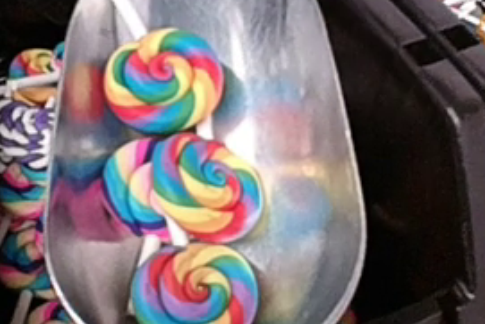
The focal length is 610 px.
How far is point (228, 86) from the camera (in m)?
0.137
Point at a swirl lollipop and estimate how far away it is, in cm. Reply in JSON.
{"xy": [195, 294], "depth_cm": 10.3}
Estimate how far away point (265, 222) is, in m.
0.118
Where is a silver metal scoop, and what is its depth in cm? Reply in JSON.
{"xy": [283, 119], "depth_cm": 12.7}
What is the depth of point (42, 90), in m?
0.198
